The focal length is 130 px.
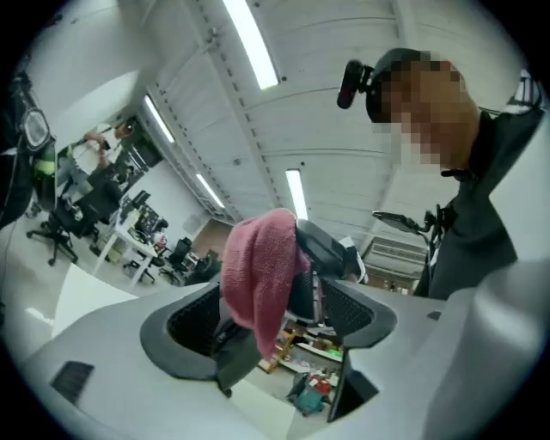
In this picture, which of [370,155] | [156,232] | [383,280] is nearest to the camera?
[370,155]

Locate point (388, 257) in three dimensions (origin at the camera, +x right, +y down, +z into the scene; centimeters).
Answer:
(233.9, 78.7, 218.2)

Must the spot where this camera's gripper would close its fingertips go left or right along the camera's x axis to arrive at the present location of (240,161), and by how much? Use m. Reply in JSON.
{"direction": "left", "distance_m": 0.768}

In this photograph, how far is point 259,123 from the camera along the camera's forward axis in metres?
1.697

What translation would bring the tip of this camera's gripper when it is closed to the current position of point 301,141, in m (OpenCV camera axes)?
(0.338, -1.168, 1.565)

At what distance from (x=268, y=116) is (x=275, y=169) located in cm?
94.0

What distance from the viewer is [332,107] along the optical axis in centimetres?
115.1

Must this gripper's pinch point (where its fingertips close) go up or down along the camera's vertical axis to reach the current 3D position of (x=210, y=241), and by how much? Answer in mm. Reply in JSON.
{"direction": "down", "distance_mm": 749}

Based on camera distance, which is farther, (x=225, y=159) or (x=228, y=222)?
(x=228, y=222)

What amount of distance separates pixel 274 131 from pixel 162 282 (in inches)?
149.24

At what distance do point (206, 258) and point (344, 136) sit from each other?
3.214 m

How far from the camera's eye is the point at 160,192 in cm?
341.4

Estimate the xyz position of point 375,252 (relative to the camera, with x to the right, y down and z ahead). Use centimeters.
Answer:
(202.6, 67.0, 228.5)

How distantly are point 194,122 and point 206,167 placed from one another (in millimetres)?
1299

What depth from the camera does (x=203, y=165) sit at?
10.535 ft

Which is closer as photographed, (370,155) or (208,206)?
(370,155)

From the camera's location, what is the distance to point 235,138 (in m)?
2.111

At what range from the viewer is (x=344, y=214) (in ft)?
7.826

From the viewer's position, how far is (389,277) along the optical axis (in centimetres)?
242.9

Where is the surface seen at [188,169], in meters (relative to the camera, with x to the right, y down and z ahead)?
(-2.744, -1.564, 3.478)

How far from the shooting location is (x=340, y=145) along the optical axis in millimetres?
1467

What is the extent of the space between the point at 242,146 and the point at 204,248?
3.838 meters

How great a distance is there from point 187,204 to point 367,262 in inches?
234.79

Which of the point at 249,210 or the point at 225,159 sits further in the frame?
the point at 249,210

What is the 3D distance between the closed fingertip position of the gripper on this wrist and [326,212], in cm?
268.9

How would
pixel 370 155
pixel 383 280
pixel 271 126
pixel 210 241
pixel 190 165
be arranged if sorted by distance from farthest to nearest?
pixel 210 241
pixel 190 165
pixel 383 280
pixel 271 126
pixel 370 155

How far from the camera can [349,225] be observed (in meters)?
2.550
